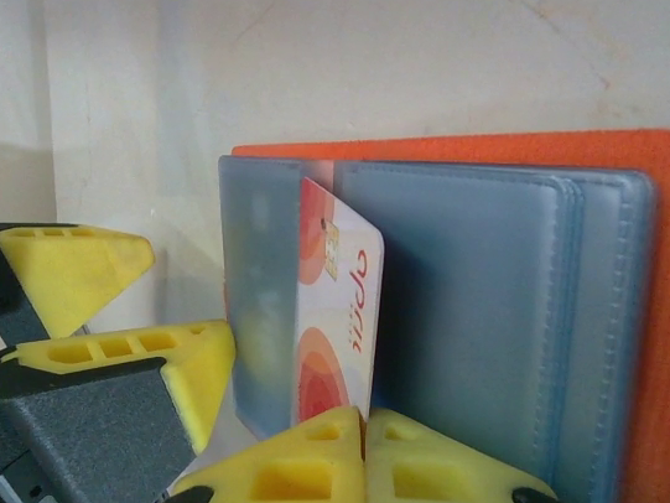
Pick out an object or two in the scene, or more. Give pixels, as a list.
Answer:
- clear pocket (483, 296)

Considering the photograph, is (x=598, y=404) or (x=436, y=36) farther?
(x=436, y=36)

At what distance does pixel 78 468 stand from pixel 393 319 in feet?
0.303

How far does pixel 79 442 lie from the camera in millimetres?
125

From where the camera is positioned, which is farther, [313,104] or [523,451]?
[313,104]

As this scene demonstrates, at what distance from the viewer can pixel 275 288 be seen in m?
0.139

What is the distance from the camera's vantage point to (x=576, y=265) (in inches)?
2.62

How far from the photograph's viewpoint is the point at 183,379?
0.454 feet

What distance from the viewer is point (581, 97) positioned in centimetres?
7.4

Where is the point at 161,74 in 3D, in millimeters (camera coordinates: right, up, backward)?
(-81, 83, -232)

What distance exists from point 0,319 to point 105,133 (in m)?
0.166

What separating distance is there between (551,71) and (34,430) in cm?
13.5

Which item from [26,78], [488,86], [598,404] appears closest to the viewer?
[598,404]

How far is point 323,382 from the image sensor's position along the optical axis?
4.22 inches

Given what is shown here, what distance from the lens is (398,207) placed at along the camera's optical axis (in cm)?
9.4

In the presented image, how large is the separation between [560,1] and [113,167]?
31.5 centimetres

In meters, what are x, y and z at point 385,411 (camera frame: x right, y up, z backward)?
(0.009, -0.029, -0.087)

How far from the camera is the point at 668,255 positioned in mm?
62
